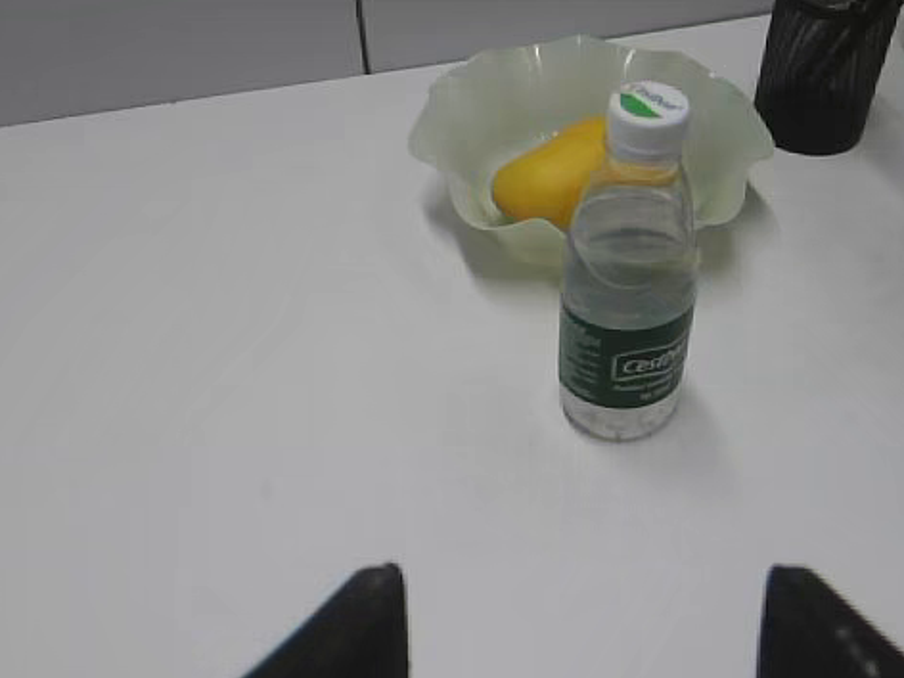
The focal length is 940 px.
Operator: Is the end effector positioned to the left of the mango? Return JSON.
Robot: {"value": false}
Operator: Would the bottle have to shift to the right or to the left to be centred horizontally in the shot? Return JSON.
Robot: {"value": "left"}
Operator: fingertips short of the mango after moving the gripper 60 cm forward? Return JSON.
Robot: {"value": false}
